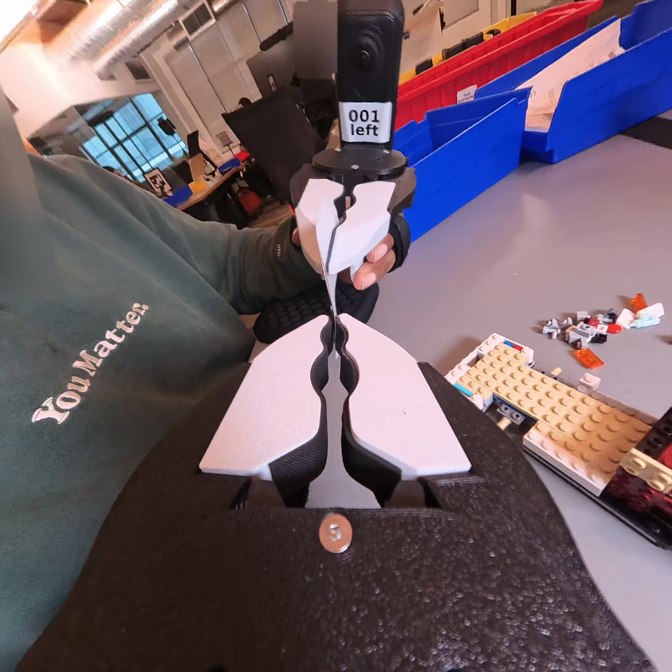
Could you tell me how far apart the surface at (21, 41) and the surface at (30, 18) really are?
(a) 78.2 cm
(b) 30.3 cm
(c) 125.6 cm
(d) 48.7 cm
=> (c)
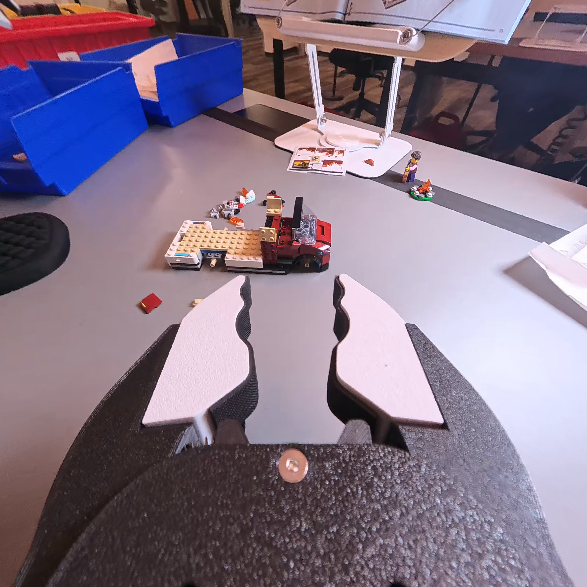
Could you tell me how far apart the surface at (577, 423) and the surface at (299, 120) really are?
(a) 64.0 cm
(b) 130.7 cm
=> (a)
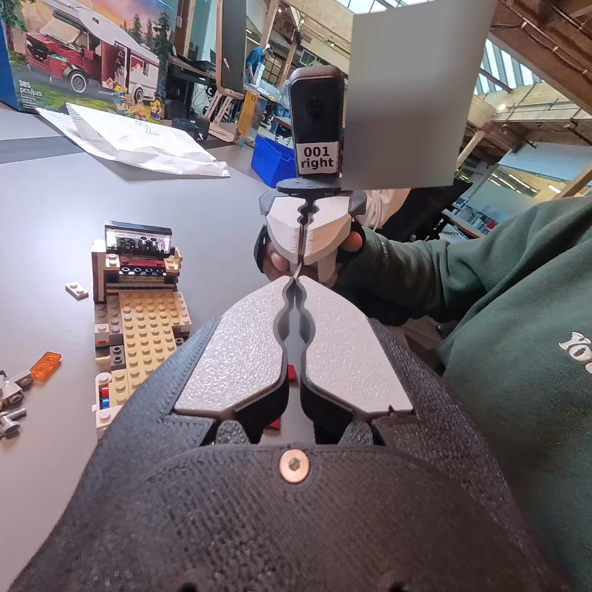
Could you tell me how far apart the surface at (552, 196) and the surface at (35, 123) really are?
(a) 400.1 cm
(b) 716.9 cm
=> (b)
